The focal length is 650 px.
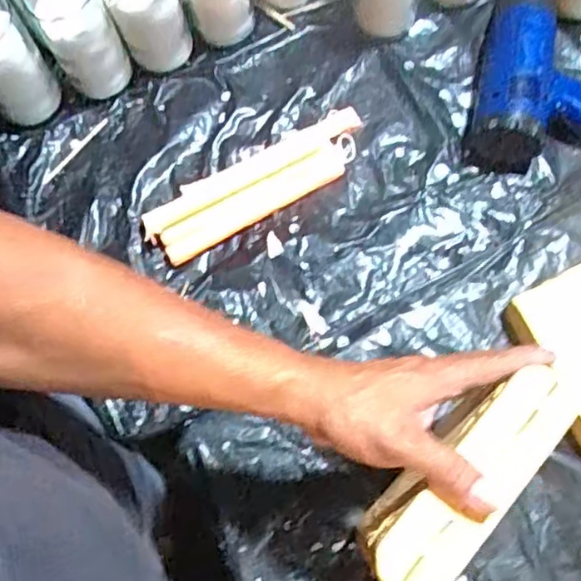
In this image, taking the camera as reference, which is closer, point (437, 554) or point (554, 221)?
point (437, 554)

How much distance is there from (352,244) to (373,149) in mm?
111

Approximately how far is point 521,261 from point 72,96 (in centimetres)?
48.5

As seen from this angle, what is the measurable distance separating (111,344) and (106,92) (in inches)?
15.86

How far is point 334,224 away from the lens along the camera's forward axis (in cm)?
63.6

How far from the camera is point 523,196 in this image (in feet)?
2.09

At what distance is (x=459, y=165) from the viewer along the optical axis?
0.65m

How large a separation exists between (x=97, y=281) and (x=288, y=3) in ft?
1.57

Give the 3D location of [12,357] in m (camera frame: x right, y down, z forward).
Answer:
(-0.148, 0.035, 0.356)

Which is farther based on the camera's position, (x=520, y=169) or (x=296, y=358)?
(x=520, y=169)

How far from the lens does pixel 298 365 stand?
0.39 metres

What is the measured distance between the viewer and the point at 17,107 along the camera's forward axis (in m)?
0.66

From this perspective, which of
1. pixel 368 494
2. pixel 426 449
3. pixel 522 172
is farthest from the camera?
pixel 522 172

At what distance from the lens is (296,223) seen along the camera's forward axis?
63.4cm

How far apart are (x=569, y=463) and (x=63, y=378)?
17.00 inches

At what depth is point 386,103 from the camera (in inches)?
26.58

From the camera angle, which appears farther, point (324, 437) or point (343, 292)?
point (343, 292)

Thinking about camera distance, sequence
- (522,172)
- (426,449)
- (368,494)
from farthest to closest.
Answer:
(522,172)
(368,494)
(426,449)

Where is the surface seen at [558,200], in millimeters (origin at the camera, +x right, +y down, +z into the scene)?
(270, -91, 632)

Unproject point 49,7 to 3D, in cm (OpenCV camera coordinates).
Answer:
(-22.2, -26.1, 59.6)

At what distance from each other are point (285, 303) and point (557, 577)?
0.33m

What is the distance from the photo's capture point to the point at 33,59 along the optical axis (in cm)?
61.0

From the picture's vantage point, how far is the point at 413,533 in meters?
0.38
